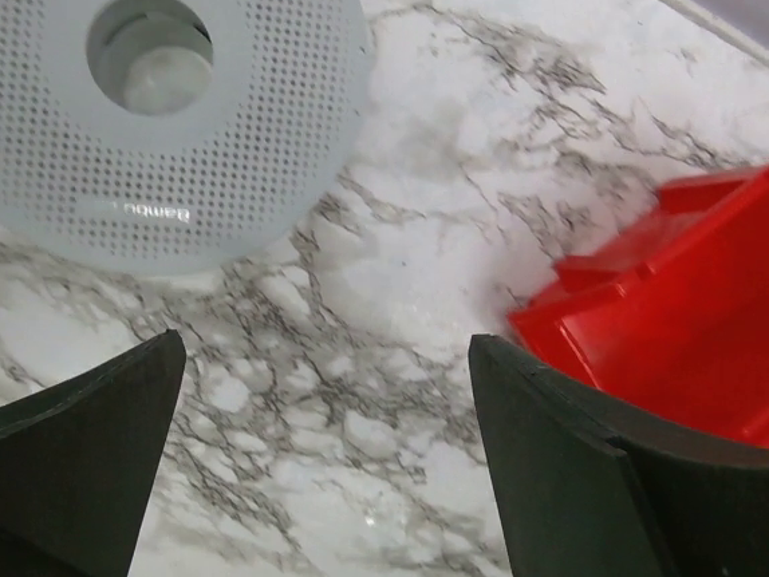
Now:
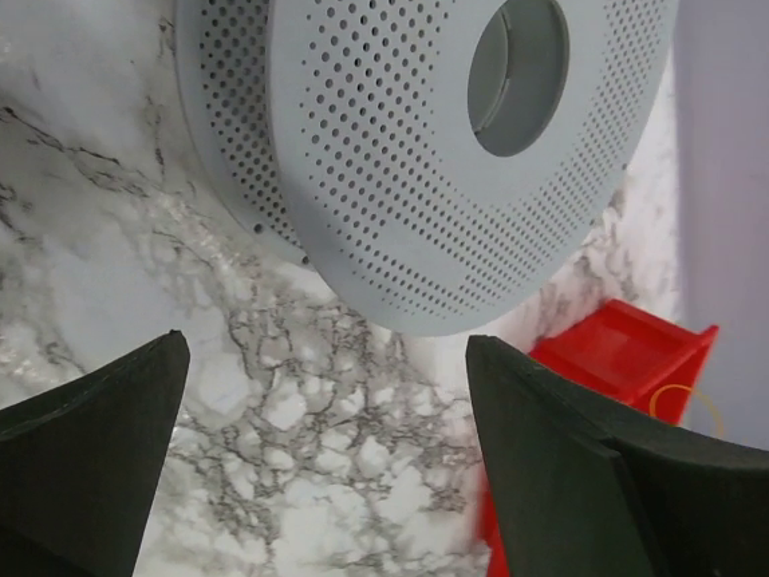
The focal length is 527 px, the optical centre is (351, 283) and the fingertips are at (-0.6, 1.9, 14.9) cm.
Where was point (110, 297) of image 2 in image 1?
[36, 329]
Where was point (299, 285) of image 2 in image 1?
[178, 285]
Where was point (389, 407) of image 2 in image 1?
[356, 377]
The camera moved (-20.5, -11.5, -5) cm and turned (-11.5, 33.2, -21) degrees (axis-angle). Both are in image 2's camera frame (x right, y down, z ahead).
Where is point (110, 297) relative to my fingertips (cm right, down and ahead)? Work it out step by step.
In image 1: (36, 329)
Lens distortion: small
Corrected for the turn = (36, 329) rotated by (11.5, -33.2, 21) degrees = (-721, -120)
Shift in x = -721 - 110 = -831 px
Pixels from centre = -721 - 351 = -1072 px
Depth = (focal length * move right - pixels from centre * move ahead) / shift = (527 * (-20.5) - (-1072) * (-5)) / (-831) = (-10803.5 - 5360) / (-831) = -16163.5 / (-831) = 19.5 cm
Right of the camera = (x - centre x) * depth / focal length = (110 - 351) * 19.5 / 527 = -8.9 cm
Down from the camera = (y - centre y) * depth / focal length = (297 - 283) * 19.5 / 527 = 0.5 cm
From the fingertips = (right, down, depth) - fingertips = (-8.9, 0.5, 19.5) - (-0.6, 1.9, 14.9) = (-8.3, -1.4, 4.6) cm
Is that point where the fingertips would close? no
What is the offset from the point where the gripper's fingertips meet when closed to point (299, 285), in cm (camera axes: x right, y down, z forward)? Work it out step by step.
In image 1: (178, 285)
Lens distortion: small
Corrected for the turn = (178, 285) rotated by (11.5, -33.2, 21) degrees = (-274, -28)
Shift in x = -274 - 299 = -573 px
Pixels from centre = -274 - 351 = -625 px
Depth = (focal length * move right - pixels from centre * move ahead) / shift = (527 * (-20.5) - (-625) * (-5)) / (-573) = (-10803.5 - 3125) / (-573) = -13928.5 / (-573) = 24.3 cm
Right of the camera = (x - centre x) * depth / focal length = (299 - 351) * 24.3 / 527 = -2.4 cm
Down from the camera = (y - centre y) * depth / focal length = (285 - 283) * 24.3 / 527 = 0.1 cm
From the fingertips = (right, down, depth) - fingertips = (-2.4, 0.1, 24.3) - (-0.6, 1.9, 14.9) = (-1.8, -1.8, 9.4) cm
Is that point where the fingertips would close? no
